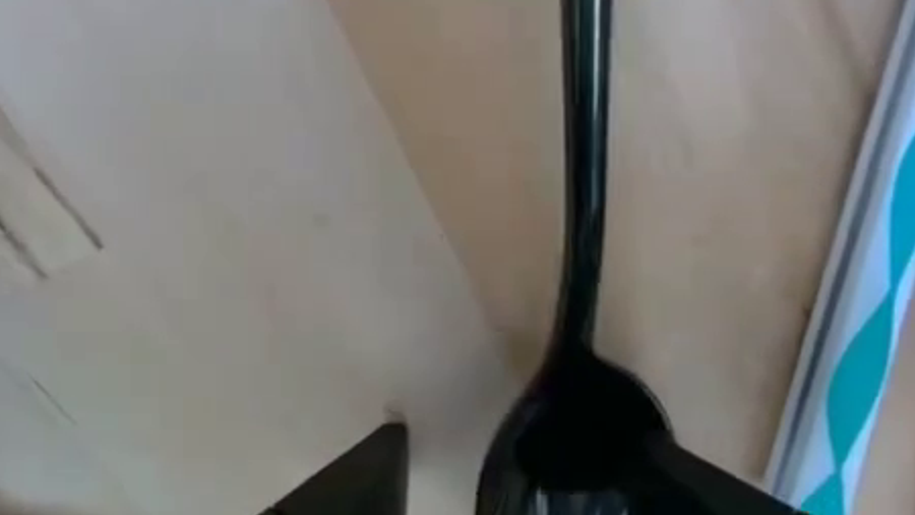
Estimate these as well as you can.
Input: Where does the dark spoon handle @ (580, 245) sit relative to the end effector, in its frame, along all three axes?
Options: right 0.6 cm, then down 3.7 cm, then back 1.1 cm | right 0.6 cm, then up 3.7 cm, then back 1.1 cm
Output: right 0.6 cm, then up 3.7 cm, then back 1.1 cm
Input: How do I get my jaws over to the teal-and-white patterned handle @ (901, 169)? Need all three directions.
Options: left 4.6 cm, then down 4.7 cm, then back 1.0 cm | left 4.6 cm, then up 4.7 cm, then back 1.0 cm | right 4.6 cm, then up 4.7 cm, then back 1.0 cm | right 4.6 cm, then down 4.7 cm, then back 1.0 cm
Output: right 4.6 cm, then up 4.7 cm, then back 1.0 cm
